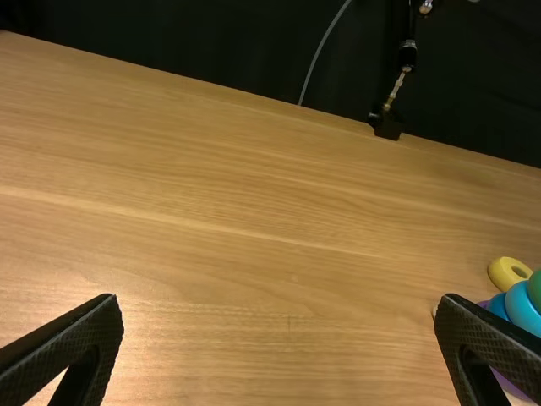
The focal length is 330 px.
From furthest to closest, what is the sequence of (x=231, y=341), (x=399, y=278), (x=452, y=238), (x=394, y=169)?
(x=394, y=169)
(x=452, y=238)
(x=399, y=278)
(x=231, y=341)

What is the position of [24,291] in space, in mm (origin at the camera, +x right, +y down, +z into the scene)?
(-166, 60, 217)

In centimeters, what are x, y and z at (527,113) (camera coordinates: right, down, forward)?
(55.9, -19.3, 71.8)

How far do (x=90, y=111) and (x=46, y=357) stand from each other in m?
0.414

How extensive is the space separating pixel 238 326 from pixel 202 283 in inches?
1.75

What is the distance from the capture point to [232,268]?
27.9 cm

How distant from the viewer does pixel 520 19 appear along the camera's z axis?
61.6cm

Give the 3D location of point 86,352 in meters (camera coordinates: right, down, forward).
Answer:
(-0.038, 0.031, 0.067)

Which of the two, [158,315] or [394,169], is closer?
[158,315]

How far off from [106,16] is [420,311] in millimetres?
665

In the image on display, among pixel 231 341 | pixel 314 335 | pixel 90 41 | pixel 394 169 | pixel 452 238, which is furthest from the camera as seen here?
pixel 90 41

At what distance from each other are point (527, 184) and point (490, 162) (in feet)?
0.242

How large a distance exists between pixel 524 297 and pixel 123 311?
276mm

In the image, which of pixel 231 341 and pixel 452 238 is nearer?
pixel 231 341

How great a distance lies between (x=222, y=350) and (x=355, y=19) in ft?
1.925

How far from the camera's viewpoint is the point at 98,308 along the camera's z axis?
74mm

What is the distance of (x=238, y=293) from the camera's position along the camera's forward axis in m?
0.262

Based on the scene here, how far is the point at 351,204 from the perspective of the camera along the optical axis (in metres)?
0.402

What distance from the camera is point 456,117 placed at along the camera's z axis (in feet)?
2.372

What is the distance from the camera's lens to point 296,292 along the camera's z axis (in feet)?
0.910

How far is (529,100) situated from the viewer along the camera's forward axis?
0.701 meters

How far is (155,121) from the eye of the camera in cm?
42.7
